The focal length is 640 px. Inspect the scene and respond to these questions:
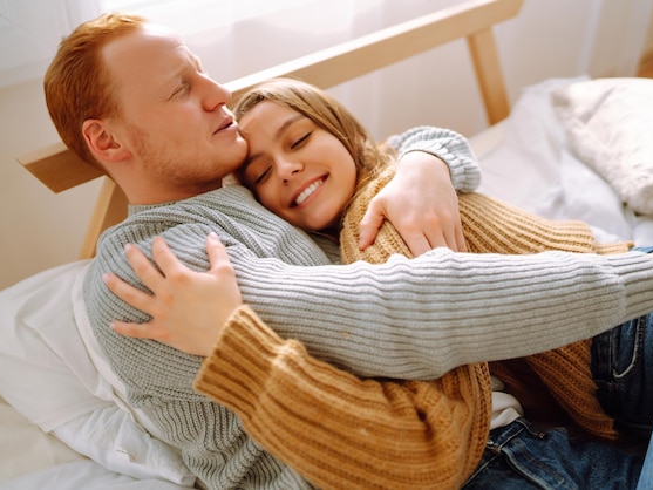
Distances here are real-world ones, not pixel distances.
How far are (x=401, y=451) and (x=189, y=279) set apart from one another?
34 cm

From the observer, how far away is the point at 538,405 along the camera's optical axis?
111 cm

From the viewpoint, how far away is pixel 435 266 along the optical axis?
2.73ft

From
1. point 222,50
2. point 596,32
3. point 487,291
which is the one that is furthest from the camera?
point 596,32

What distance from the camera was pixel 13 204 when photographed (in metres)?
1.35

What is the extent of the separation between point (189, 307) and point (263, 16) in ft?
2.97

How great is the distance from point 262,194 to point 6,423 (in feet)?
1.92

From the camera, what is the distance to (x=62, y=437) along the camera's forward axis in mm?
1075

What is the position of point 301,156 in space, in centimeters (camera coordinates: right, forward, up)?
(-4, 112, 15)

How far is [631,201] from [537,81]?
112 cm

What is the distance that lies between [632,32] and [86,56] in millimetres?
2017

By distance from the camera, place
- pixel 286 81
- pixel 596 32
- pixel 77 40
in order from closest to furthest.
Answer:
pixel 77 40 < pixel 286 81 < pixel 596 32

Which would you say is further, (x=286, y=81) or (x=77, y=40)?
(x=286, y=81)

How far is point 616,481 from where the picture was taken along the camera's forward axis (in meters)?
0.91

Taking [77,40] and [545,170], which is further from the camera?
[545,170]

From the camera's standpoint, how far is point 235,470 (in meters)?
0.90

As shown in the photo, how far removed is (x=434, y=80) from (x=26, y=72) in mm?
1190

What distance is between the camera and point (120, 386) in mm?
1081

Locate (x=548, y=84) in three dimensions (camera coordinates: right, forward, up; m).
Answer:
(0.61, 1.77, 0.44)

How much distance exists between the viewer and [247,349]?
758 mm

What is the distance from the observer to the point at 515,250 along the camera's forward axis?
1.05m

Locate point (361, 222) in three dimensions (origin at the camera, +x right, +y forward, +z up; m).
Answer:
(0.06, 1.02, 0.04)

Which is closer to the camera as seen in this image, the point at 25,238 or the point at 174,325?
the point at 174,325
